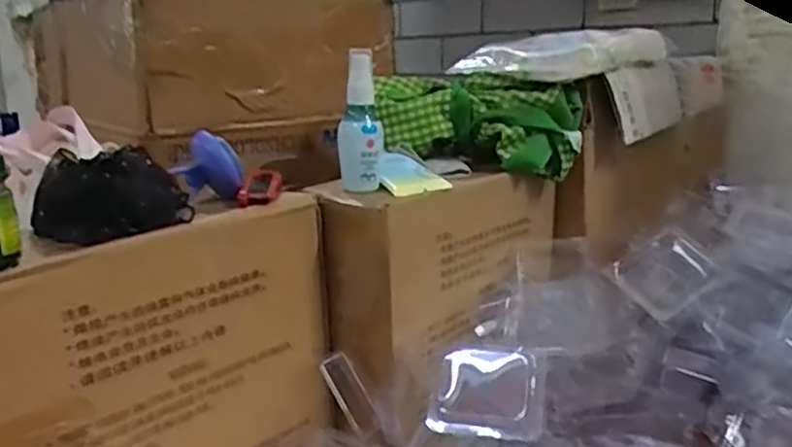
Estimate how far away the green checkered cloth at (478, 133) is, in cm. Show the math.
Edge pixels: (376, 109), (581, 134)
Physical size ≈ 20.9 cm
Size in pixels = √((581 − 376)² + (134 − 109)²) = 207 px
Focal length ≈ 710 px
Depth = focal length × physical size ÷ size in pixels = 710 × 20.9 ÷ 207 = 71.7 cm
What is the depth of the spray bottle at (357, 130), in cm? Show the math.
Edge pixels: (361, 48), (360, 192)
Physical size ≈ 12.4 cm
Size in pixels = √((361 − 360)² + (192 − 48)²) = 144 px
Depth = focal length × physical size ÷ size in pixels = 710 × 12.4 ÷ 144 = 61.1 cm
